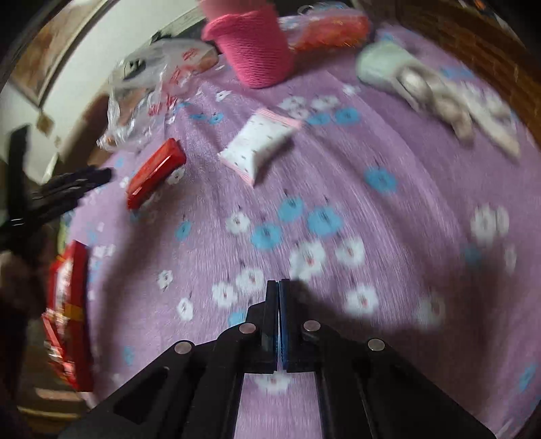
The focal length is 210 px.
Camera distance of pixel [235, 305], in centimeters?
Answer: 13.5 centimeters
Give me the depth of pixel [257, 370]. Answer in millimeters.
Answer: 67 millimeters
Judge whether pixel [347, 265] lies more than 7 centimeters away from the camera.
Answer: Yes
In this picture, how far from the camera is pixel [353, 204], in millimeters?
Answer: 128 millimeters
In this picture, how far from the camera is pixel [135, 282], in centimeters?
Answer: 18.2 centimeters
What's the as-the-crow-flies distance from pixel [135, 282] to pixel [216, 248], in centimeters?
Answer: 11.5 centimeters
